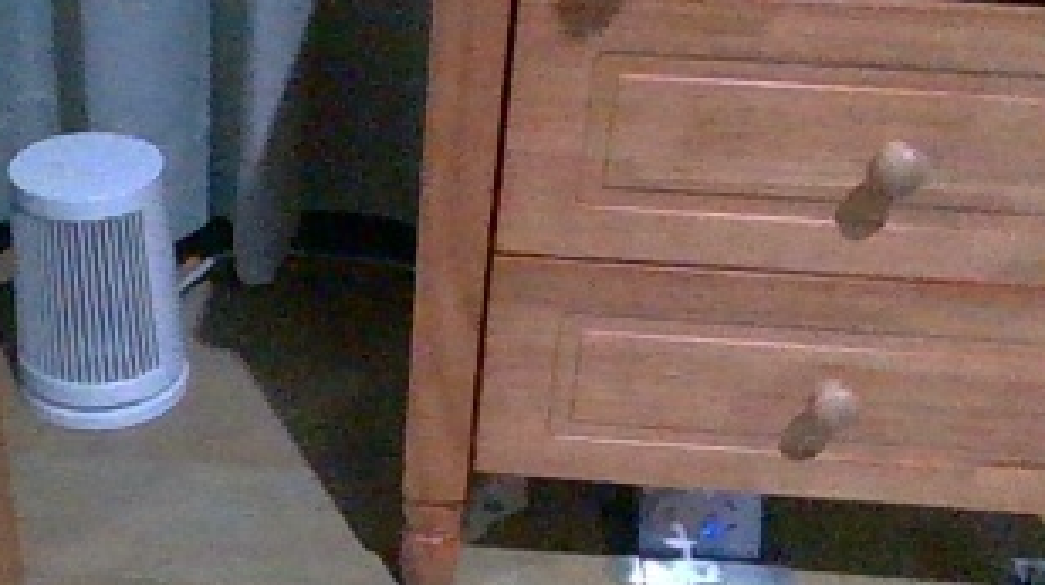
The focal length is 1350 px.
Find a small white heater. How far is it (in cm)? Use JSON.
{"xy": [89, 221], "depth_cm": 89.9}
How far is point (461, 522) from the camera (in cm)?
81.8
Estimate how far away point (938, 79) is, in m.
0.624
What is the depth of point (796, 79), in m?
0.632
